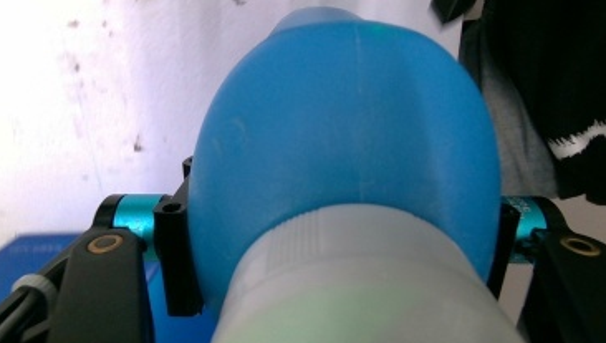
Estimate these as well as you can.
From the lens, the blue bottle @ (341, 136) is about 7.9 cm away.
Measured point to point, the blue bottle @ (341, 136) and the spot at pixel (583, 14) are 38.3 cm apart.
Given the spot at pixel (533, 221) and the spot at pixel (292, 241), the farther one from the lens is the spot at pixel (533, 221).
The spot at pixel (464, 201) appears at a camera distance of 8.2 cm.
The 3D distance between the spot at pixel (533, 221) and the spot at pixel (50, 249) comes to 34.8 cm.
